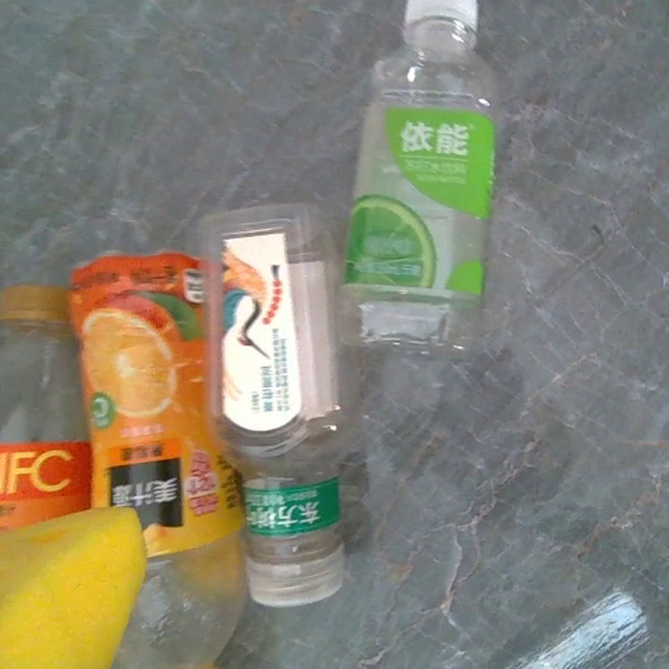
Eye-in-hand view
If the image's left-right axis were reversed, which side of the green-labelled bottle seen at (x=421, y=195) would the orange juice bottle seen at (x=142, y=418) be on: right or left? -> Right.
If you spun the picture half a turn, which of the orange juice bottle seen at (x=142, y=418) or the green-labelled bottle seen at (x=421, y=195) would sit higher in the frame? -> The orange juice bottle.
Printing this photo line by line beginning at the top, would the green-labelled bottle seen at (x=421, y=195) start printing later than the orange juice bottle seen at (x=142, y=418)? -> No.
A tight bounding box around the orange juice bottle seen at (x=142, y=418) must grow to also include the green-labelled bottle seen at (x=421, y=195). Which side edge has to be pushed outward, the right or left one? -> Right.
